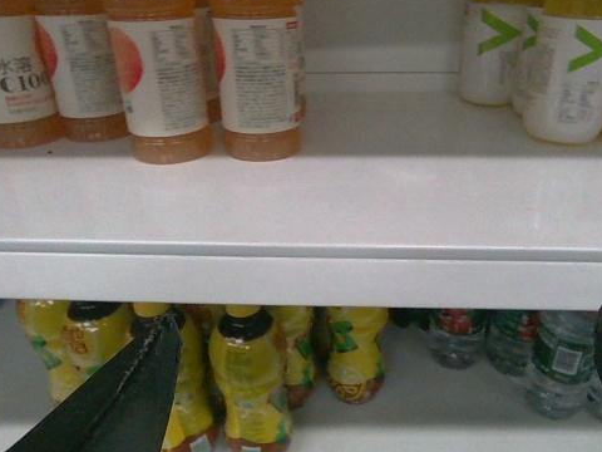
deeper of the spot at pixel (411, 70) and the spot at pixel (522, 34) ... The spot at pixel (411, 70)
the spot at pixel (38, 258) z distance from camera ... 0.298 m
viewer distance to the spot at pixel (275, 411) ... 0.469 m
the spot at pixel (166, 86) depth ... 0.370 m
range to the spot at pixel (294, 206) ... 0.331 m
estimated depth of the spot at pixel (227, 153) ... 0.410 m
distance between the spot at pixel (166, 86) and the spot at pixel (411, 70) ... 0.294 m
